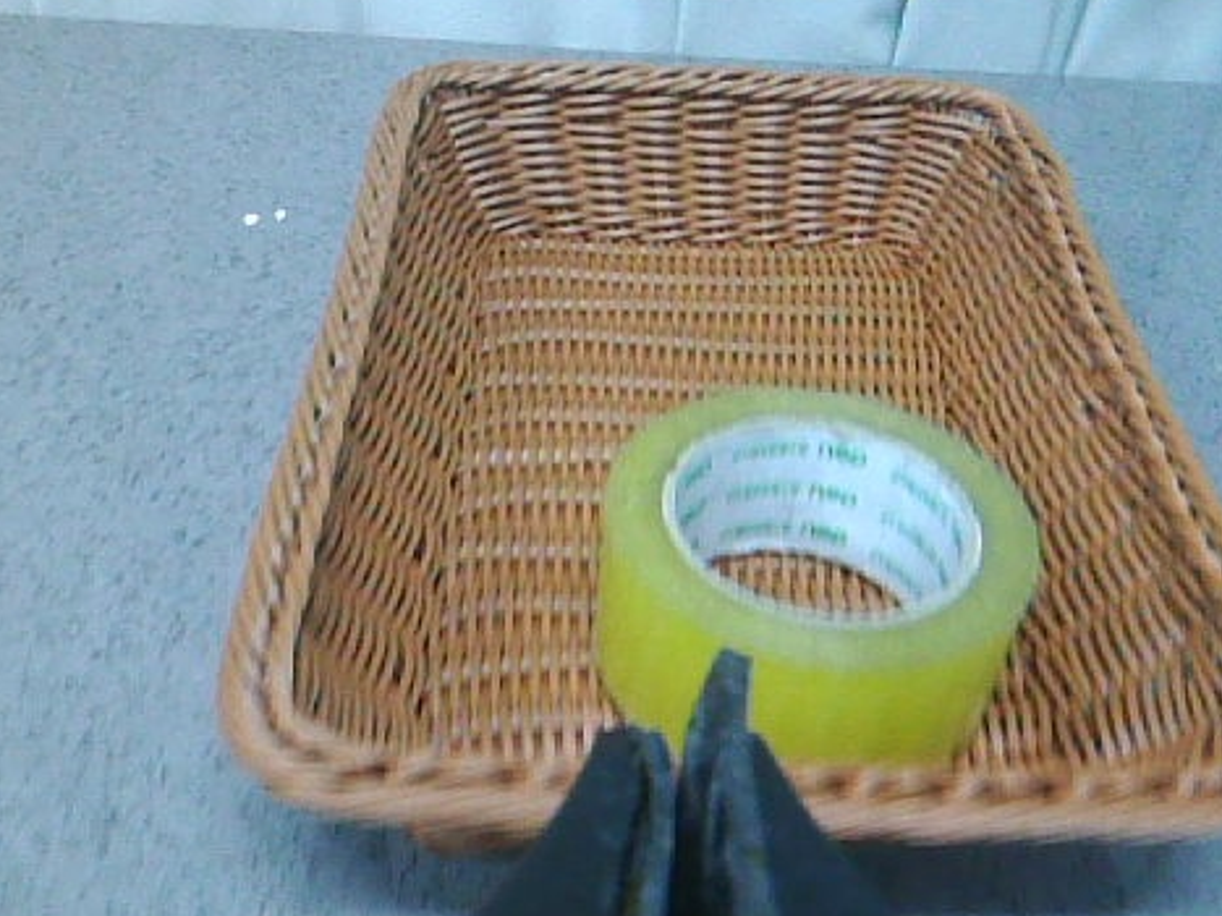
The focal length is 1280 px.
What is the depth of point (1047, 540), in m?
0.38
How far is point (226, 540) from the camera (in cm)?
39.0
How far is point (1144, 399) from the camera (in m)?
0.38
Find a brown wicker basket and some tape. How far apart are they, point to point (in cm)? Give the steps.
Brown wicker basket: pixel (590, 247), depth ≈ 50.8 cm
Tape: pixel (851, 482), depth ≈ 35.7 cm
Difference across the image ≈ 13.0 cm
Depth difference = 50.8 - 35.7 = 15.1 cm
Straight-line distance = sqrt(difference across the image^2 + depth difference^2) = sqrt(13.0^2 + 15.1^2) = 19.9 cm
